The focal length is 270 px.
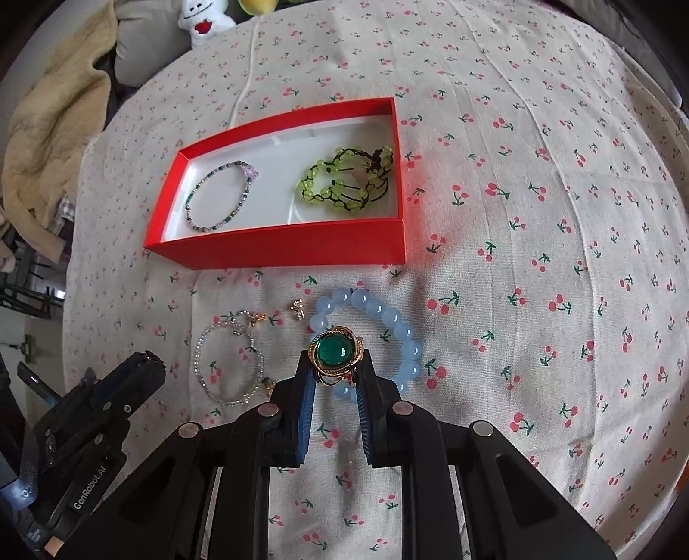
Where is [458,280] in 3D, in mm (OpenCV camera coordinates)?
(71, -6, 143)

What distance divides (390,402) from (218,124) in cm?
32.0

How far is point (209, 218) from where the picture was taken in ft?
0.55

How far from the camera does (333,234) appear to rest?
0.13 m

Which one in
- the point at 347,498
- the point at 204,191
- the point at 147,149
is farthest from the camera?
the point at 147,149

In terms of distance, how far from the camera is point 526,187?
14.1 cm

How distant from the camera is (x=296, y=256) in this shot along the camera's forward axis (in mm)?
160

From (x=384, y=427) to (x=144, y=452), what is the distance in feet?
0.86

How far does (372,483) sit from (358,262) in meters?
0.14

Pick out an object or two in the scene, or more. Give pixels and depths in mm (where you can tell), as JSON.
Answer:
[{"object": "green bead bracelet", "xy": [344, 181]}, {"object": "thin beaded bracelet", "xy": [219, 196]}, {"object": "white plush", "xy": [204, 19]}, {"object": "clear bead bracelet", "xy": [228, 362]}, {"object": "beige blanket", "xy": [47, 129]}, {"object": "green stone", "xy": [337, 353], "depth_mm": 105}]

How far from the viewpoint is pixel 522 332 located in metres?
0.13

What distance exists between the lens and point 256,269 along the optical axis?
18.6cm

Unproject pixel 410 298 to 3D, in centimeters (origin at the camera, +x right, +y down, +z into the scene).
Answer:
(4.3, 0.5, 15.2)

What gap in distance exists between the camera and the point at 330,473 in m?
0.13

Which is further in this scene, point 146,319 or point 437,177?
point 146,319

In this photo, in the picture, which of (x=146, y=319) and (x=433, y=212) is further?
(x=146, y=319)

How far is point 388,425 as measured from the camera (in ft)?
0.24

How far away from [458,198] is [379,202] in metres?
0.07
